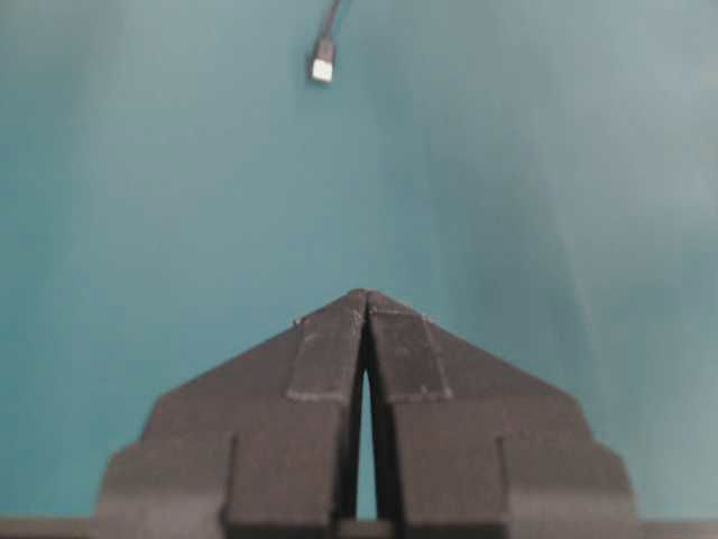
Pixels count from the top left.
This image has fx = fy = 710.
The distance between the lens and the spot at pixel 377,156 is 0.446 m.
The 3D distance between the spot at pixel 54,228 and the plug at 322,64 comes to 0.200 m.
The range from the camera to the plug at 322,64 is 0.473 m.
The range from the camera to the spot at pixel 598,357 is 0.371 m.
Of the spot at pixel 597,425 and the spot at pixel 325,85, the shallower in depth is the spot at pixel 597,425.
